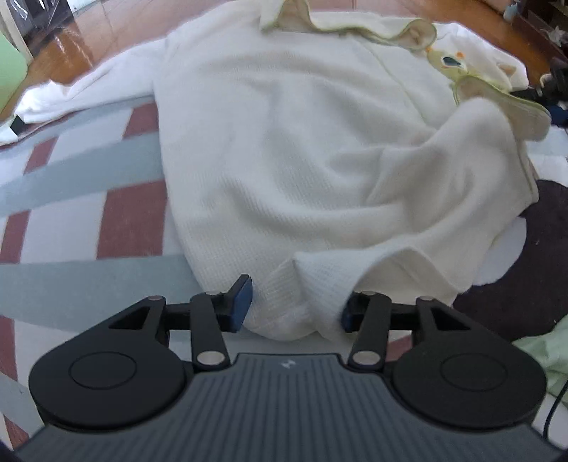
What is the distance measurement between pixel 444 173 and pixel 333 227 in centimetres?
9.3

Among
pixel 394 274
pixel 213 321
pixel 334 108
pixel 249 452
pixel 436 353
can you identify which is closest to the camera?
pixel 249 452

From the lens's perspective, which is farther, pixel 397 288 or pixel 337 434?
pixel 397 288

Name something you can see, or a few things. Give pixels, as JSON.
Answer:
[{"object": "checked blanket", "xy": [71, 213]}, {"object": "white knitted garment", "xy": [284, 142]}, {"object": "pale green cloth", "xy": [547, 355]}, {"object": "hem", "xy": [295, 306]}]

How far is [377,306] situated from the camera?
0.099m

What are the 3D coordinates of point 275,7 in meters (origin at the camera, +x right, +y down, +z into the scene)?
(-0.020, -0.319, 0.279)

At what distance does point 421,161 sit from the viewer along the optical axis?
0.171 meters

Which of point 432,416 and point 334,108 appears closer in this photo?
point 432,416

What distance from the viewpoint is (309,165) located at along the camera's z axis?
19.9 centimetres

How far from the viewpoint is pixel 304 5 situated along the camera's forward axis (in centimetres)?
27.5

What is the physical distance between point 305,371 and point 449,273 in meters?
0.149

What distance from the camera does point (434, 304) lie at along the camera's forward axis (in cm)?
9.2

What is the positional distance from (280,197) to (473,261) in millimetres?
156

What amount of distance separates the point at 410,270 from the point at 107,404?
0.164 metres

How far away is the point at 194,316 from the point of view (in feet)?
0.291

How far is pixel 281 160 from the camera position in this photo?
0.675 ft

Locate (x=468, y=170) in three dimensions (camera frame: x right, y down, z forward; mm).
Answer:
(138, -47, 167)

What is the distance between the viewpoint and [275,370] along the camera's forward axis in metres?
0.061
